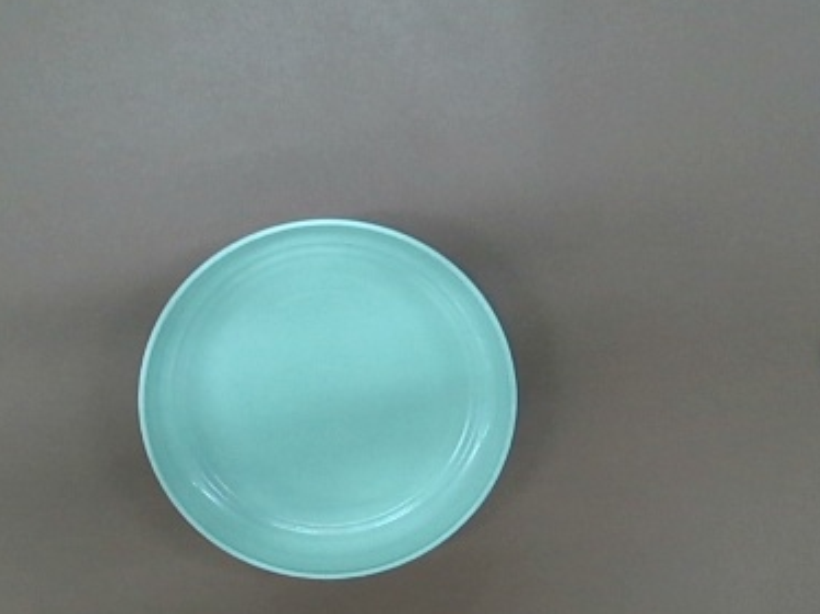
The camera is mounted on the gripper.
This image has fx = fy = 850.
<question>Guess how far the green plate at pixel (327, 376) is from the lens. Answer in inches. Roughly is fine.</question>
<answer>Around 18 in.</answer>
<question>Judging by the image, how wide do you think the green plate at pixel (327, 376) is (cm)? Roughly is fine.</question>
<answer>Close to 20 cm.</answer>
